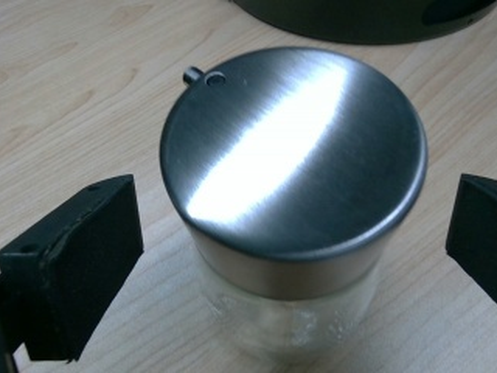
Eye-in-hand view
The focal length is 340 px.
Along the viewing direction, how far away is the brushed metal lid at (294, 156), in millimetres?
70
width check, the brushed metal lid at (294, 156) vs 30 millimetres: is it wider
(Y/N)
Y
